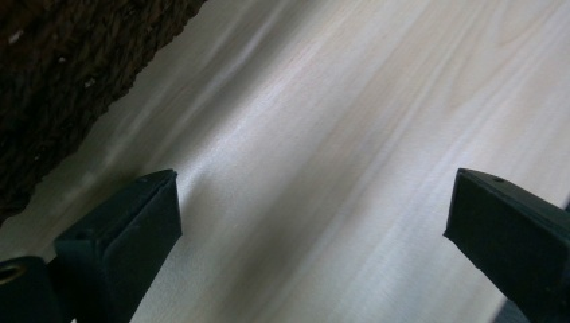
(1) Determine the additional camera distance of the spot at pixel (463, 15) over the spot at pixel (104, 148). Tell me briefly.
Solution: By about 0.024m.
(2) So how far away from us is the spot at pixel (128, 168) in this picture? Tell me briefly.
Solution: Maybe 0.111m.
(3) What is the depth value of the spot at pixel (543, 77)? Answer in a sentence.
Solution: The camera is 0.138m from the spot at pixel (543, 77).
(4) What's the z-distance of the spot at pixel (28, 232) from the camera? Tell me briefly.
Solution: Looks like 0.105m.
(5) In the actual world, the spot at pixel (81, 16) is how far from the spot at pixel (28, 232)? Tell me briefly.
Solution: Just about 0.081m.
